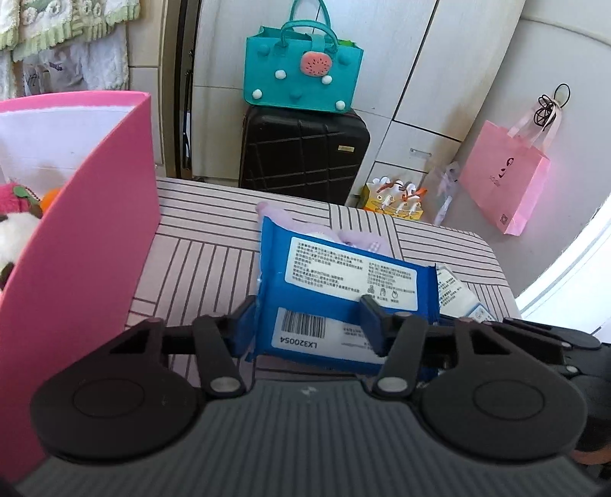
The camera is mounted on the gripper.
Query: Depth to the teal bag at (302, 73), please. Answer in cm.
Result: 64.0 cm
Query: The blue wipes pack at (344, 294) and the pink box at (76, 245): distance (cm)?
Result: 14.3 cm
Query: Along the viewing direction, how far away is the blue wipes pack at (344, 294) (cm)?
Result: 16.4 cm
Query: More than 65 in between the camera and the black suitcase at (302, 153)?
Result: No
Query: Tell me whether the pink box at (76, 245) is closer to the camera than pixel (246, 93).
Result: Yes
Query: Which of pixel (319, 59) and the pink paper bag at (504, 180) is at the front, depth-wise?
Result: Pixel (319, 59)
